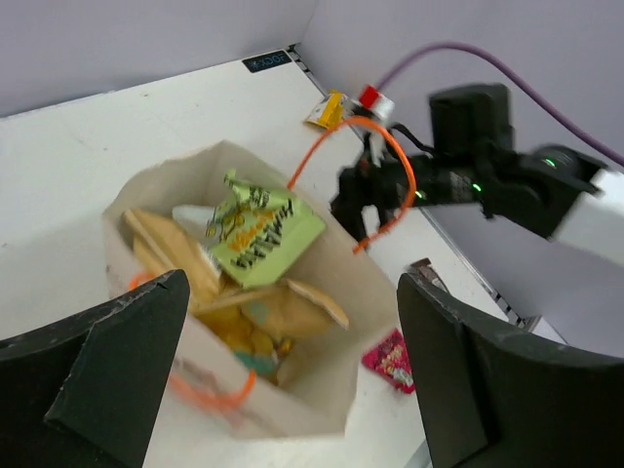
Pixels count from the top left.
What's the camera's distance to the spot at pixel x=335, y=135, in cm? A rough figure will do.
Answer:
74 cm
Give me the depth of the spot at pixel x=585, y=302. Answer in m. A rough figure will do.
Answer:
0.67 m
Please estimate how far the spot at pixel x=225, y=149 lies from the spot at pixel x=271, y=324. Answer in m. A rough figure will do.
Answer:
0.15 m
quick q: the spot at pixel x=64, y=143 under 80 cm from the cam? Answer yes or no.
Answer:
yes
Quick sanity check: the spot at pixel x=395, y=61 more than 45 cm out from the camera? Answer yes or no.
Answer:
yes
